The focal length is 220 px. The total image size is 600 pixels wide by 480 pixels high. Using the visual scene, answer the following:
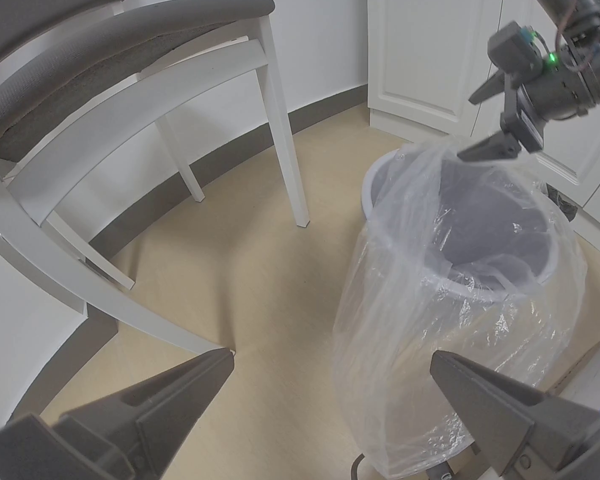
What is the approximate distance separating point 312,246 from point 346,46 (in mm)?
897

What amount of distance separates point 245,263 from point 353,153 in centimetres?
50.7

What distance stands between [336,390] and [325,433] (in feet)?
0.23

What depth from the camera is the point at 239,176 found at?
0.72 m

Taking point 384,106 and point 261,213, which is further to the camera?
point 384,106

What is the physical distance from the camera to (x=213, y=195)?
678 millimetres

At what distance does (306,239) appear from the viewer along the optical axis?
503 mm

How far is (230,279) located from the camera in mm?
471

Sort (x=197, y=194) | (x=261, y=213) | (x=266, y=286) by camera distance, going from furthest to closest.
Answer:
(x=197, y=194) > (x=261, y=213) > (x=266, y=286)

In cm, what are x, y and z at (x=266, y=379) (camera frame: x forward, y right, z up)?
(33.3, -6.2, -23.4)

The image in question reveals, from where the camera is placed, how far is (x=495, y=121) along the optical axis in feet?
1.36

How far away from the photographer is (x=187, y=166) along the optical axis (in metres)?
0.58

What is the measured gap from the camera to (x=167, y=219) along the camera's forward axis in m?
0.65

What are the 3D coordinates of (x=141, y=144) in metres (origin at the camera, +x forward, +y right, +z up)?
(0.523, -0.449, 0.267)

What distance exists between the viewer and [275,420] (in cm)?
28.7

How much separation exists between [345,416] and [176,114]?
2.663ft

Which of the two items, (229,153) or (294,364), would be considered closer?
(294,364)

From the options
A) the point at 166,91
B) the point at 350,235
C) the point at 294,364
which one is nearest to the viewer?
the point at 166,91

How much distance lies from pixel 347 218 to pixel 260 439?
484mm

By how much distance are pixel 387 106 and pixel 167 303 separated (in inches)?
35.49

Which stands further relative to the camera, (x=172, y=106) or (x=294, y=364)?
(x=294, y=364)

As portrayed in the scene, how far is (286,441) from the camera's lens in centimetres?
26.4

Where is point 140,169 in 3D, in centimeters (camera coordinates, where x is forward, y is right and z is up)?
(55.3, -46.7, 20.5)
